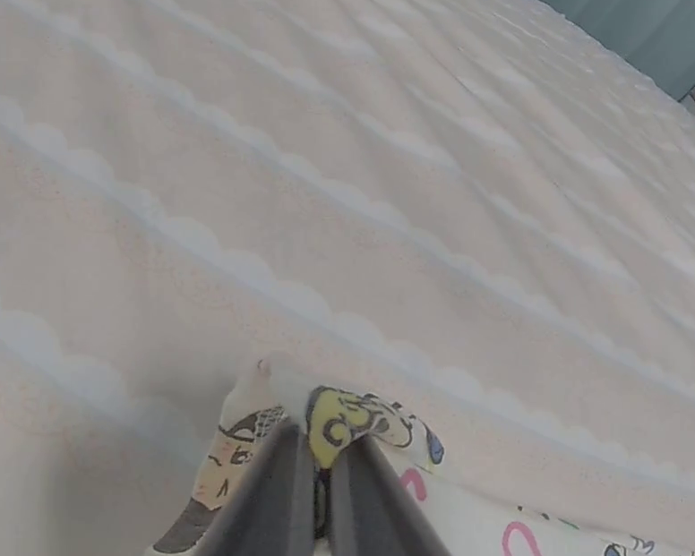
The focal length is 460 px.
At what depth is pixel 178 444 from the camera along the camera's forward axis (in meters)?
0.16

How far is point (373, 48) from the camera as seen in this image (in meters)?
0.36

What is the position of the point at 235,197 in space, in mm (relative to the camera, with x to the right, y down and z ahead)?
(-55, -39, 222)

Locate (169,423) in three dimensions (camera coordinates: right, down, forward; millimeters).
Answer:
(-62, 53, 159)

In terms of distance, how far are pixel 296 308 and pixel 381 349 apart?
0.143ft

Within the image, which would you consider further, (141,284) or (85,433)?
(141,284)

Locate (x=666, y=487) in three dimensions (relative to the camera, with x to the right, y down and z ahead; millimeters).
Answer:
(197, 139, 255)

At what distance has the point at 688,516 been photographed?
250 millimetres

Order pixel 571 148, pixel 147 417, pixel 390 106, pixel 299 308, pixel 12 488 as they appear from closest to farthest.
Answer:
pixel 12 488, pixel 147 417, pixel 299 308, pixel 390 106, pixel 571 148

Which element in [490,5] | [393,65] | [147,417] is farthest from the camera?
[490,5]

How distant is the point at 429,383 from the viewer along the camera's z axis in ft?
0.72

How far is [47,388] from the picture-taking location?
0.14m

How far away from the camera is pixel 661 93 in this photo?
2.860 feet

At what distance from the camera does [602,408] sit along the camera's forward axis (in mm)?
264

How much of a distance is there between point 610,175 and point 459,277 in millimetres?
292

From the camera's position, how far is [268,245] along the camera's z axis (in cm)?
21.7

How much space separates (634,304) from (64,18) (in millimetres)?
454

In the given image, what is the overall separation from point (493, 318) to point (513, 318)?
0.02 meters

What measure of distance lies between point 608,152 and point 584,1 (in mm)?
860

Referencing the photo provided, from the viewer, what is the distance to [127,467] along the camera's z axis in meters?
0.14

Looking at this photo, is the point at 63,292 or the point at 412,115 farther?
the point at 412,115

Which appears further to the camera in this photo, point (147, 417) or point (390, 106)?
point (390, 106)

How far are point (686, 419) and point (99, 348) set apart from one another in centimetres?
37.1
